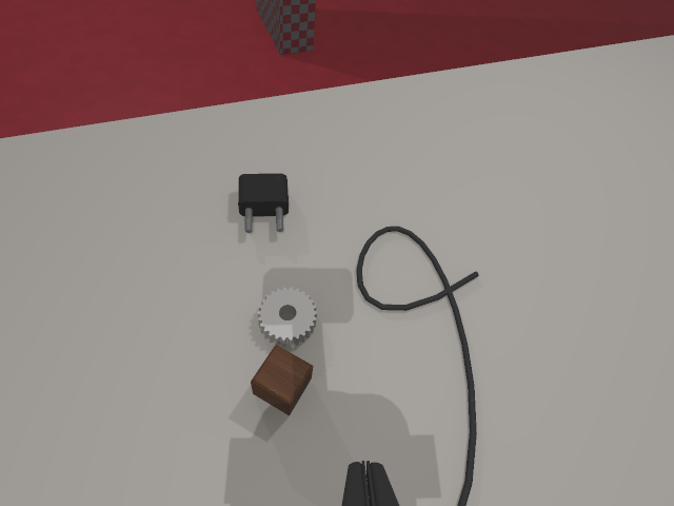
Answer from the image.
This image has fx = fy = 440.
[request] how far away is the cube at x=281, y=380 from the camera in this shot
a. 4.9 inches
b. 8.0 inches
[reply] b. 8.0 inches
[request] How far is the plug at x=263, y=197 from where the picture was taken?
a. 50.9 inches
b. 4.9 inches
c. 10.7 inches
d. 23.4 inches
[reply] c. 10.7 inches
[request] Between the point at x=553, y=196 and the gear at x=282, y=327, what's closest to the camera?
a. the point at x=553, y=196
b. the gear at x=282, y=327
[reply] b. the gear at x=282, y=327
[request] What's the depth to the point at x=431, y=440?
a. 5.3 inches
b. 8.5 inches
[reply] b. 8.5 inches
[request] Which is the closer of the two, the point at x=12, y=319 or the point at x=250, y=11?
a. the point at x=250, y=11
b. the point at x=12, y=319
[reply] b. the point at x=12, y=319
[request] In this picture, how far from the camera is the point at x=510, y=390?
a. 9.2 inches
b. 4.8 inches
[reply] a. 9.2 inches
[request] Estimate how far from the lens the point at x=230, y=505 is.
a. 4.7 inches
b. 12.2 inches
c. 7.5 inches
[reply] c. 7.5 inches
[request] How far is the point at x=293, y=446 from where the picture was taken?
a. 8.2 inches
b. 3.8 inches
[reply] a. 8.2 inches
